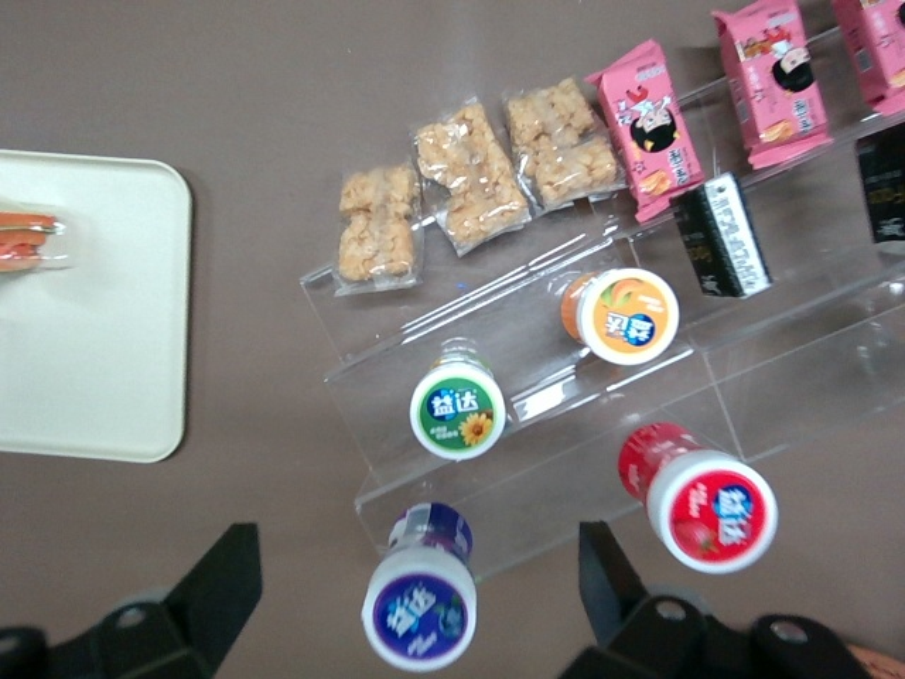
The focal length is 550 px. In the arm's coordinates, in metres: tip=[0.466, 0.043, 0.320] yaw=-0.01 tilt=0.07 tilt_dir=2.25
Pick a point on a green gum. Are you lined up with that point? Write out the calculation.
Green gum: pixel (456, 410)
Going straight down, the gripper lands at: (456, 413)
Gap right in the picture ≈ 0.000 m
Gap up in the picture ≈ 0.001 m
Picture right, in the arm's axes = (cos(yaw), sin(yaw)) = (cos(-0.01), sin(-0.01)) = (1.000, -0.010)
Picture up, in the arm's axes = (-sin(yaw), cos(yaw)) = (0.010, 1.000)
Move = gap right * picture right + gap up * picture up = 0.000 * (1.000, -0.010) + 0.001 * (0.010, 1.000) = (0.000, 0.001) m
Target = tip + move = (0.466, 0.043) + (0.000, 0.001) = (0.466, 0.044) m
Distance to move = sqrt(0.000^2 + 0.001^2) = 0.001 m
Lined up (within 0.02 m)? 0.001 < 0.02, so yes
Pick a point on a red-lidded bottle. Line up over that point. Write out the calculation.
Red-lidded bottle: pixel (707, 507)
Going straight down, the gripper lands at: (456, 413)
Gap right in the picture ≈ 0.118 m
Gap up in the picture ≈ -0.033 m
Picture right, in the arm's axes = (cos(yaw), sin(yaw)) = (cos(-0.01), sin(-0.01)) = (1.000, -0.010)
Picture up, in the arm's axes = (-sin(yaw), cos(yaw)) = (0.010, 1.000)
Move = gap right * picture right + gap up * picture up = 0.118 * (1.000, -0.010) + (-0.033) * (0.010, 1.000) = (0.118, -0.034) m
Target = tip + move = (0.466, 0.043) + (0.118, -0.034) = (0.584, 0.009) m
Distance to move = sqrt(0.118^2 + (-0.034)^2) = 0.123 m
Lined up already (within 0.02 m)? 0.123 >= 0.02, so no
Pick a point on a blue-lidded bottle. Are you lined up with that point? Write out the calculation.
Blue-lidded bottle: pixel (420, 607)
Going straight down, the gripper lands at: (456, 413)
Gap right in the picture ≈ -0.015 m
Gap up in the picture ≈ -0.079 m
Picture right, in the arm's axes = (cos(yaw), sin(yaw)) = (cos(-0.01), sin(-0.01)) = (1.000, -0.010)
Picture up, in the arm's axes = (-sin(yaw), cos(yaw)) = (0.010, 1.000)
Move = gap right * picture right + gap up * picture up = -0.015 * (1.000, -0.010) + (-0.079) * (0.010, 1.000) = (-0.016, -0.079) m
Target = tip + move = (0.466, 0.043) + (-0.016, -0.079) = (0.450, -0.036) m
Distance to move = sqrt((-0.016)^2 + (-0.079)^2) = 0.081 m
Lined up (within 0.02 m)? 0.081 >= 0.02, so no
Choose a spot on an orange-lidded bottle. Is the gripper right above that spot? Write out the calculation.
Orange-lidded bottle: pixel (625, 316)
Going straight down, the gripper lands at: (456, 413)
Gap right in the picture ≈ 0.095 m
Gap up in the picture ≈ 0.054 m
Picture right, in the arm's axes = (cos(yaw), sin(yaw)) = (cos(-0.01), sin(-0.01)) = (1.000, -0.010)
Picture up, in the arm's axes = (-sin(yaw), cos(yaw)) = (0.010, 1.000)
Move = gap right * picture right + gap up * picture up = 0.095 * (1.000, -0.010) + 0.054 * (0.010, 1.000) = (0.096, 0.053) m
Target = tip + move = (0.466, 0.043) + (0.096, 0.053) = (0.562, 0.096) m
Distance to move = sqrt(0.096^2 + 0.053^2) = 0.110 m
Lined up (within 0.02 m)? 0.110 >= 0.02, so no
